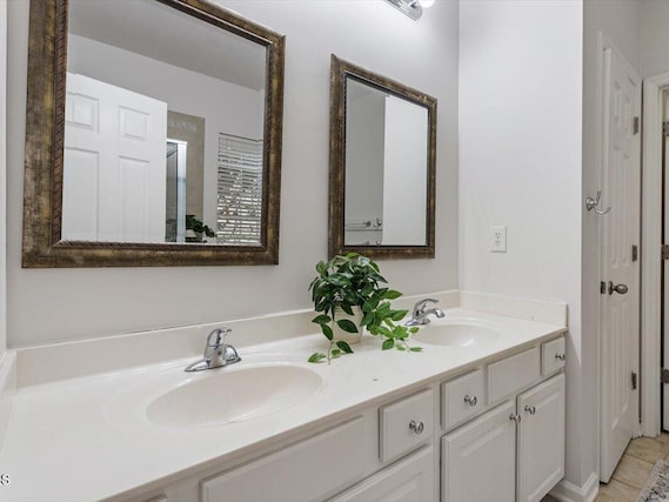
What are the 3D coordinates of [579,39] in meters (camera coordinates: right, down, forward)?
(0.97, -0.84, 1.47)

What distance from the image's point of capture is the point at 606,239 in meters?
1.64

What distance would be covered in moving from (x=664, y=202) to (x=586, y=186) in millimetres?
986

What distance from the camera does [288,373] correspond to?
1.06m

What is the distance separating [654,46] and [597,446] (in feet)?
6.87

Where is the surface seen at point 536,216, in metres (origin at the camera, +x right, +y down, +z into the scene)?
(0.88, -0.15, 1.63)

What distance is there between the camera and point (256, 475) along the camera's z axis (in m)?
0.67

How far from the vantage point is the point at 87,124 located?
978mm

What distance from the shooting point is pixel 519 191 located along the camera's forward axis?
1.69 meters

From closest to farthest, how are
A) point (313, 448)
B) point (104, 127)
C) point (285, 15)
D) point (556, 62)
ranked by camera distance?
point (313, 448)
point (104, 127)
point (285, 15)
point (556, 62)

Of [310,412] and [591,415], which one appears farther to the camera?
[591,415]

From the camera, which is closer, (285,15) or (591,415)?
(285,15)

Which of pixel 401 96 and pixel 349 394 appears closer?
pixel 349 394

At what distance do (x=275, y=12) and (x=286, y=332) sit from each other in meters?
1.08

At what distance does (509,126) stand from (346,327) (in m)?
1.22

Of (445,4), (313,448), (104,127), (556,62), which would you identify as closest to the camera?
(313,448)

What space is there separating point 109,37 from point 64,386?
88 centimetres

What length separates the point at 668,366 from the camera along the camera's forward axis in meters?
2.07

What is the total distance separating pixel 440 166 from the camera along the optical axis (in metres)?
1.85

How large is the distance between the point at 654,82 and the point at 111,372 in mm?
2788

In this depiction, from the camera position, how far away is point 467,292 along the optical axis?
1.89m

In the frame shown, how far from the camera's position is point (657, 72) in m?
2.00

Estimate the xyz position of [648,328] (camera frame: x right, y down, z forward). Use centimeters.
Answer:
(171, 42, 202)
